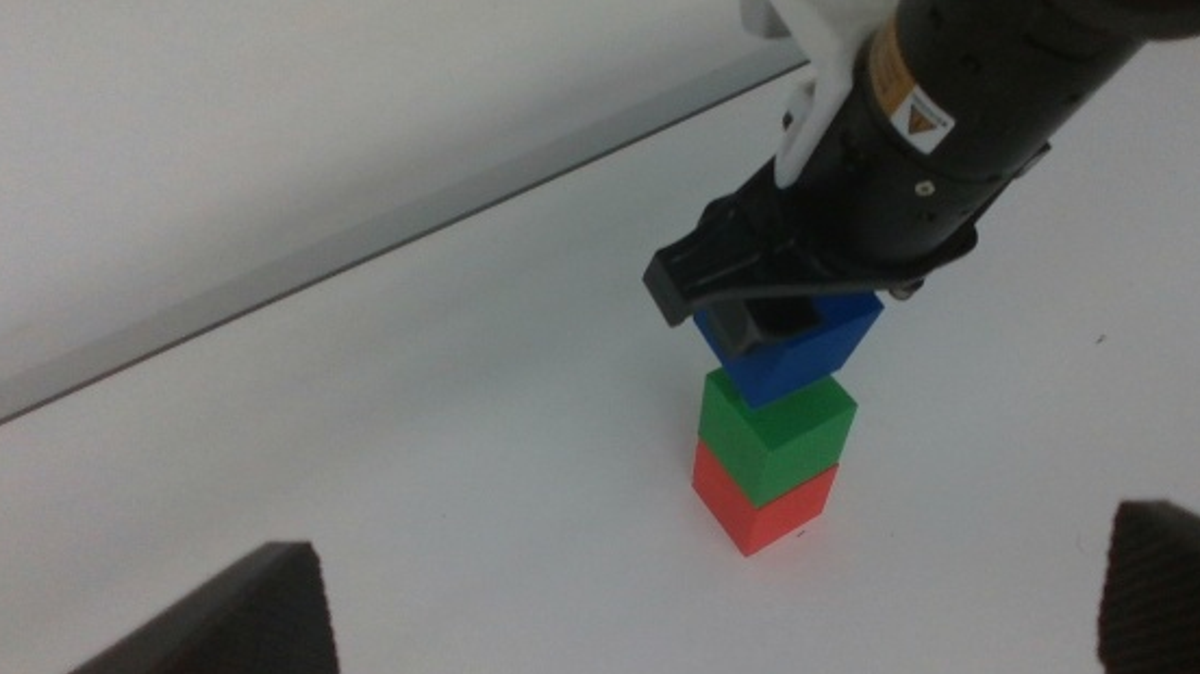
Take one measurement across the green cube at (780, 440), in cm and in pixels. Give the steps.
True size ~ 6.6 cm
Edges: (700, 435), (841, 444)
Apparent size = sqrt((841 - 700)**2 + (444 - 435)**2) = 141 px
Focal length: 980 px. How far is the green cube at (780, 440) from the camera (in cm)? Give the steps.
Depth = focal length * true size / apparent size = 980 * 6.6 / 141 = 45.9 cm
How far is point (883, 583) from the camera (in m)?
0.496
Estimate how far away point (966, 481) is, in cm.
53.7
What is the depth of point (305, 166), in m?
0.606
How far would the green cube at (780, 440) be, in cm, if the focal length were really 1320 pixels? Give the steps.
Depth = focal length * true size / apparent size = 1320 * 6.6 / 141 = 61.8 cm
